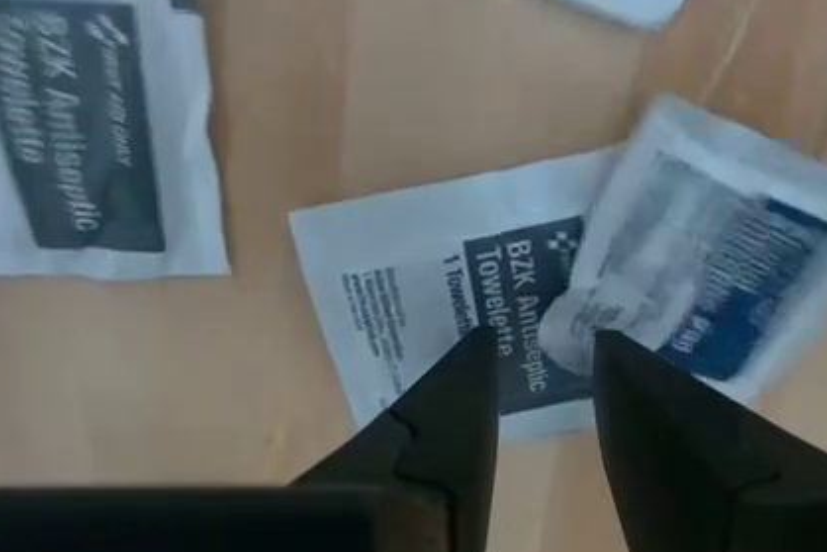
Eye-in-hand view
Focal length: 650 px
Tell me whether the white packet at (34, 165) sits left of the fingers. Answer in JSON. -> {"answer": true}
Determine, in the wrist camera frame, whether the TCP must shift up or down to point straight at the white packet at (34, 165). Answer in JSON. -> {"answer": "up"}
